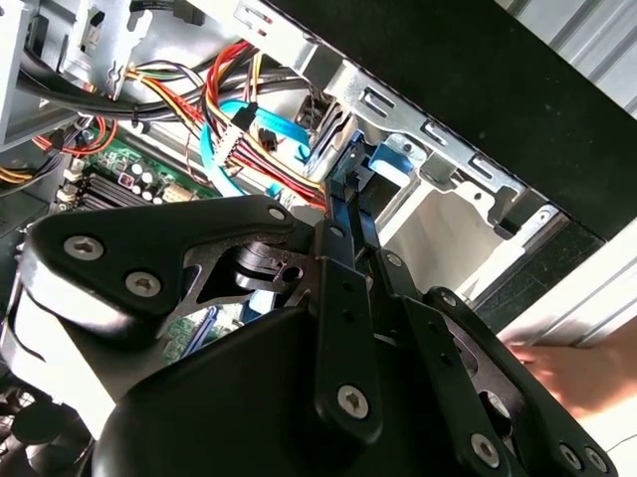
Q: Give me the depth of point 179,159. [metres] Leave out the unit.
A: 0.315
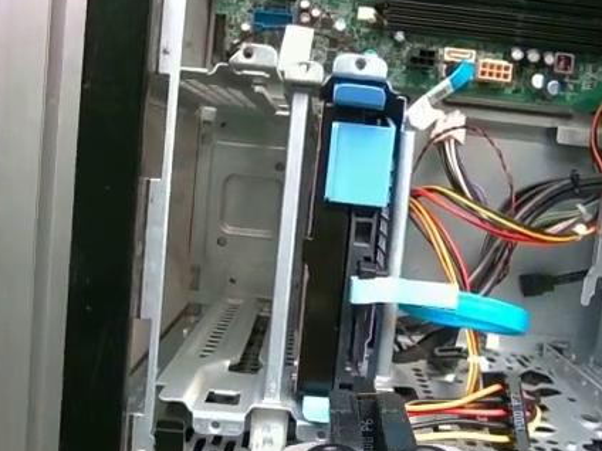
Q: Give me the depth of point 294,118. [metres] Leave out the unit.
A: 0.185
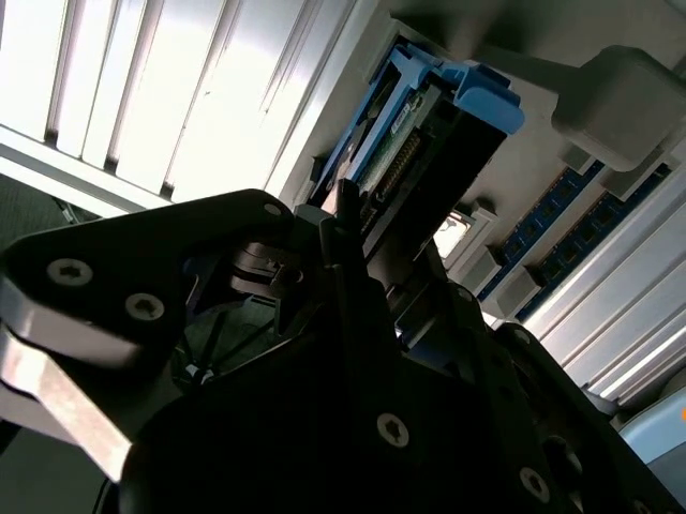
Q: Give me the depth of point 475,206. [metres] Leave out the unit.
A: 0.289
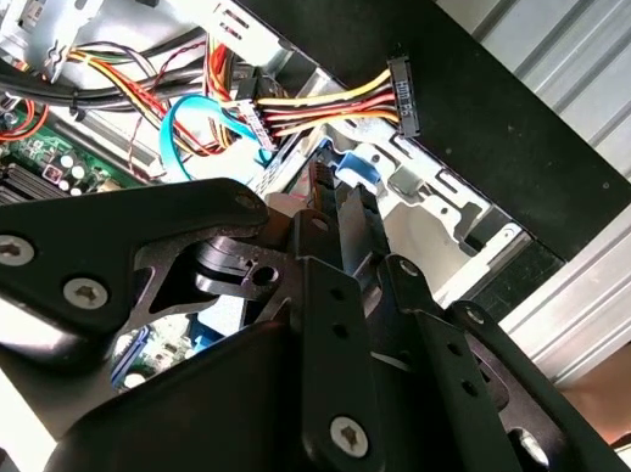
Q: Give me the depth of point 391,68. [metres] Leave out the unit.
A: 0.135
